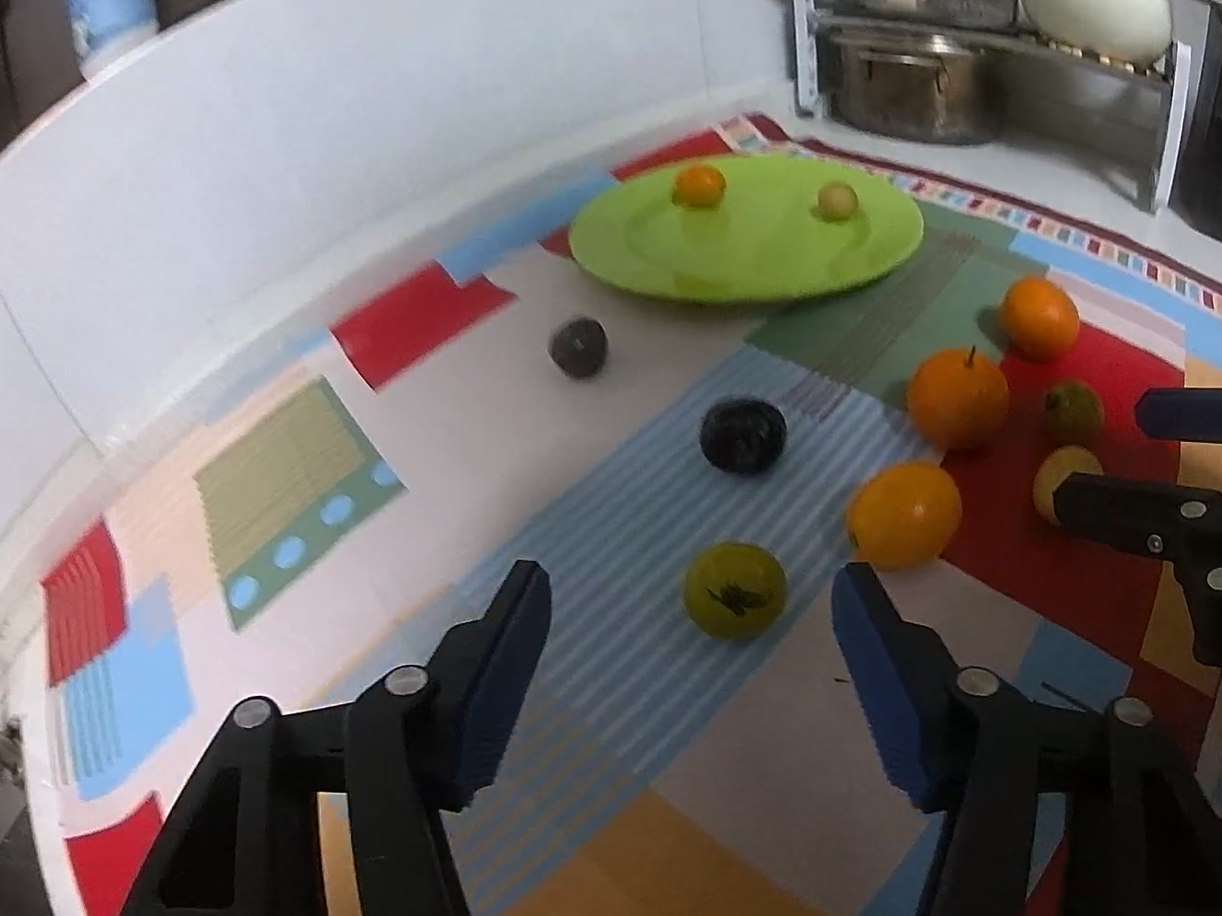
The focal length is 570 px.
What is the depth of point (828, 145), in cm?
47.8
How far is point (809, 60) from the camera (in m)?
0.506
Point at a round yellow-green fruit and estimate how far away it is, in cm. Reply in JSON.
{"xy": [735, 590], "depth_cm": 14.8}
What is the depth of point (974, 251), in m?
0.314
